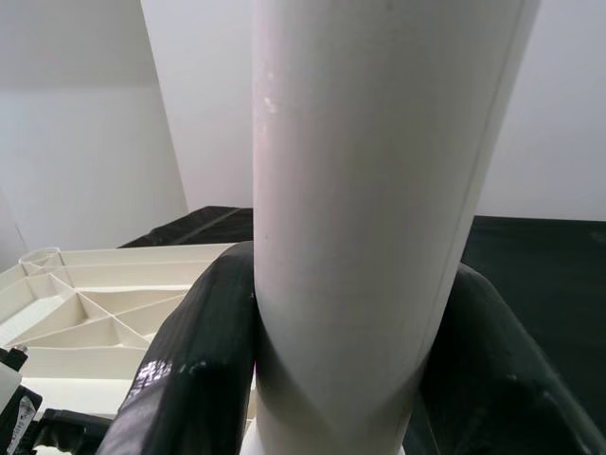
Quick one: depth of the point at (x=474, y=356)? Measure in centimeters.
about 5.8 cm
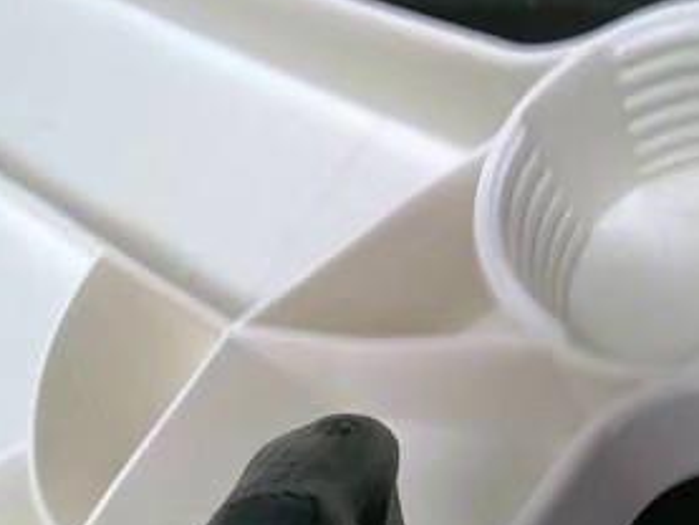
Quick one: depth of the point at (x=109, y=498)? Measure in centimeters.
about 14.3 cm
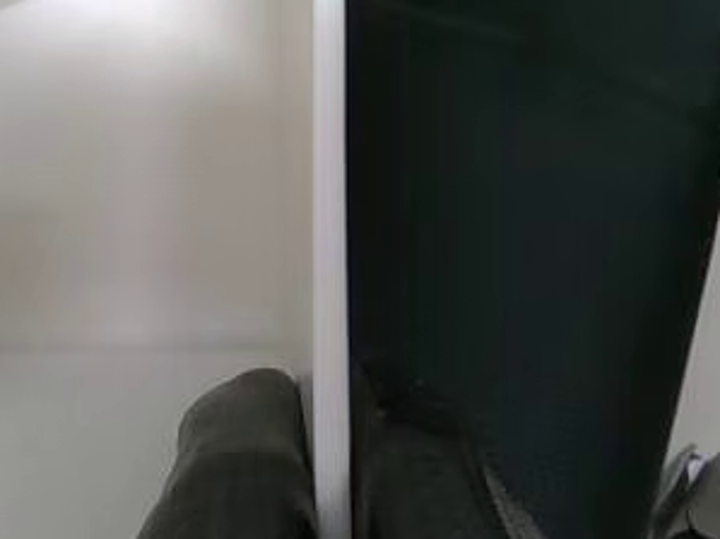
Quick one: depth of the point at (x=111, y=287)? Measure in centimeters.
about 13.7 cm
